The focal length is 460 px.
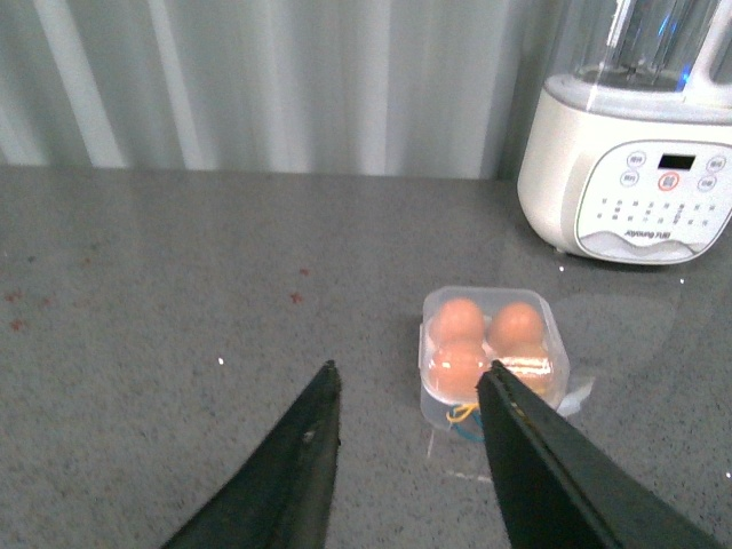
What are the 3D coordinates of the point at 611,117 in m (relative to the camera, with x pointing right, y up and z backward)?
(0.235, 0.157, -0.433)

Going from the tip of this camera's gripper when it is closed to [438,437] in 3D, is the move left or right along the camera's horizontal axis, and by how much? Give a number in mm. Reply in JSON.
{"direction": "right", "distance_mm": 43}

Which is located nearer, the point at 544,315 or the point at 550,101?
the point at 544,315

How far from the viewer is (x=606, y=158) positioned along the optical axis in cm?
44.0

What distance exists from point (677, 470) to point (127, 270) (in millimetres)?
526

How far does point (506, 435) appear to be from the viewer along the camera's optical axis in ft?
0.27

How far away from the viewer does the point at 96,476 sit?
293mm

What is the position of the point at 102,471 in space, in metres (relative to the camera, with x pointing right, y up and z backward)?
(-0.172, -0.124, -0.296)

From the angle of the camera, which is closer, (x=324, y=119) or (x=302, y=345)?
(x=302, y=345)

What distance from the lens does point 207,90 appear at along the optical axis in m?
0.67

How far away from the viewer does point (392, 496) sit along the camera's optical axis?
28.6cm

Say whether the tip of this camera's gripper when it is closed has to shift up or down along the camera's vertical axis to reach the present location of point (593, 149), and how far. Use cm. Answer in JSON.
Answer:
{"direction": "up", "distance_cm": 15.2}

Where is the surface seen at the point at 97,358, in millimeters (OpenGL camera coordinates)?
(-226, -65, -382)

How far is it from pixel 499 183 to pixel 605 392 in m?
0.44

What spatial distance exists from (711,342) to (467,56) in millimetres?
470

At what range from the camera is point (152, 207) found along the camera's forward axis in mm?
627

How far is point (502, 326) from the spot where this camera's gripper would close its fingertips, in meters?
0.26

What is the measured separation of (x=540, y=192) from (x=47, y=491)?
1.713 feet

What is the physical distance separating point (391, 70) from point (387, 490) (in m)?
0.57

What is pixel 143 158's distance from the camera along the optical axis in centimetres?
73.5

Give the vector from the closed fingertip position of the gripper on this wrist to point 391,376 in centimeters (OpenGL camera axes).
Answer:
(1.2, -5.6, -27.0)

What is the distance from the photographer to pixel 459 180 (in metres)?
0.73

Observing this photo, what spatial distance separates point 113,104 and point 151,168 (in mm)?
106

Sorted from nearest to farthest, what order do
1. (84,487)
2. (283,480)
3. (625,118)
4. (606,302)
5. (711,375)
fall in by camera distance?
(283,480) → (84,487) → (711,375) → (625,118) → (606,302)

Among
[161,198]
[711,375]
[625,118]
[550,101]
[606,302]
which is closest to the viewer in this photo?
[711,375]

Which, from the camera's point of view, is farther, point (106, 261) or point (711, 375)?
point (106, 261)

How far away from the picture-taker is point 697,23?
446 mm
